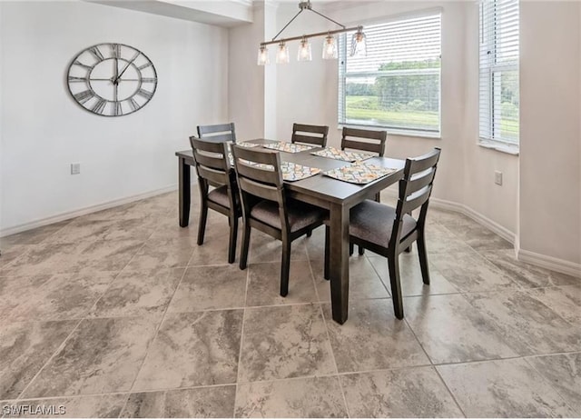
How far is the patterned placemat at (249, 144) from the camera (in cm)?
332.8
